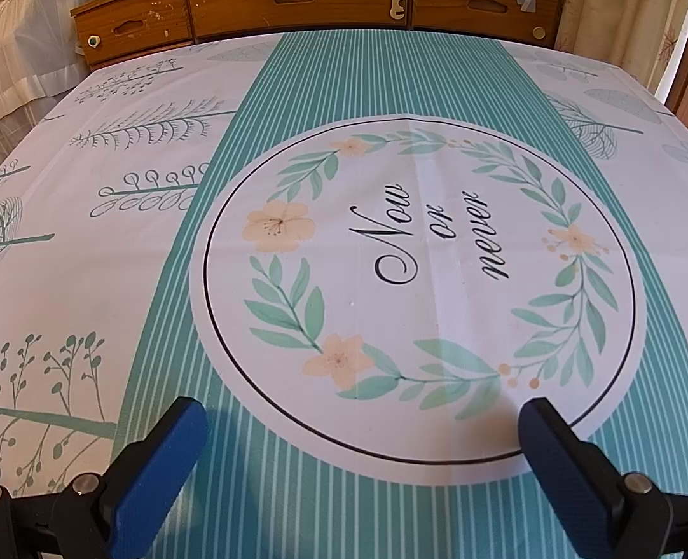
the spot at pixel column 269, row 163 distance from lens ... 18.8 centimetres
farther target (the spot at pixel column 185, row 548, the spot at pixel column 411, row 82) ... the spot at pixel column 411, row 82
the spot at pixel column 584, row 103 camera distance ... 23.9 centimetres
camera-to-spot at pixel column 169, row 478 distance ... 7.6 centimetres
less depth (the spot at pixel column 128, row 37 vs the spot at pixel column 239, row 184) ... the spot at pixel column 239, row 184
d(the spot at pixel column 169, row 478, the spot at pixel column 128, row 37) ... 102.2 centimetres
